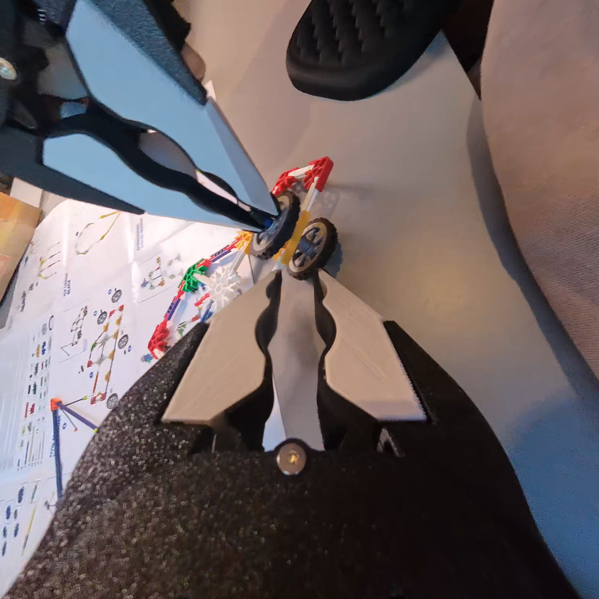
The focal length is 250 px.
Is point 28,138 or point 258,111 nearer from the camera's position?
point 28,138

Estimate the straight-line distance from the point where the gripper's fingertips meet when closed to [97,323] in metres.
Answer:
0.271

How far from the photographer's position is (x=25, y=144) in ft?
0.341

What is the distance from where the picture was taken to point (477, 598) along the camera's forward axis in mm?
37

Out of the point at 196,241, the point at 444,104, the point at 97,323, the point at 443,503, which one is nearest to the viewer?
the point at 443,503

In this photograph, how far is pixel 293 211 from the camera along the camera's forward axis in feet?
0.491

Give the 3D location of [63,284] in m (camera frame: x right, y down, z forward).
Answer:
(-0.319, -0.020, 0.340)

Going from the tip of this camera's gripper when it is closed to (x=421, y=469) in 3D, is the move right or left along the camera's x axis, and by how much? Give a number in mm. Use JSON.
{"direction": "right", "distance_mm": 25}

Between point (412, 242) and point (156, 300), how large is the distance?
0.240 m

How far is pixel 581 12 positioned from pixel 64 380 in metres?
0.466

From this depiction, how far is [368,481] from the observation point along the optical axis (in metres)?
0.049

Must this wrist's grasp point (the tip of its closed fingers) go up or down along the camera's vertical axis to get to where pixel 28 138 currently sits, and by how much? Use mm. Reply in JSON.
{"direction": "up", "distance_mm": 51}

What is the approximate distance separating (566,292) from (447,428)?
0.312ft

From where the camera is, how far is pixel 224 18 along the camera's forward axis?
0.322 metres

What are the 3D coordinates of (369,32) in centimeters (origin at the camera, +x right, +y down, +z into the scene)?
(5.3, -20.1, 18.9)

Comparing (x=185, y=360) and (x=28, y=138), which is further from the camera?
(x=28, y=138)

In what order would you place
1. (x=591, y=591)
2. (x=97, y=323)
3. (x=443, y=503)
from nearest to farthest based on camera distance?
(x=443, y=503) → (x=591, y=591) → (x=97, y=323)

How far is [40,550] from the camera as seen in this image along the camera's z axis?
0.142ft

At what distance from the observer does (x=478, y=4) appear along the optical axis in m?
0.183

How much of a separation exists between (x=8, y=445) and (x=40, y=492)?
0.097 meters

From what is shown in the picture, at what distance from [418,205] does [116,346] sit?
30.8 cm

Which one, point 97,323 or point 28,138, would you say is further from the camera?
point 97,323

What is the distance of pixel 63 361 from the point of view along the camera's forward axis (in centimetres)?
29.7

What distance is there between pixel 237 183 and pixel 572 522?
21.4cm

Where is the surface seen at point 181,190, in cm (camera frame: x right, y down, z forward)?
(-6.0, -5.5, 12.7)

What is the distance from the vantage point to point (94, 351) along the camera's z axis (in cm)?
27.9

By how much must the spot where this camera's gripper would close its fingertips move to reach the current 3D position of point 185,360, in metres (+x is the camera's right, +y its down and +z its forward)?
(-0.036, 0.034, -0.073)
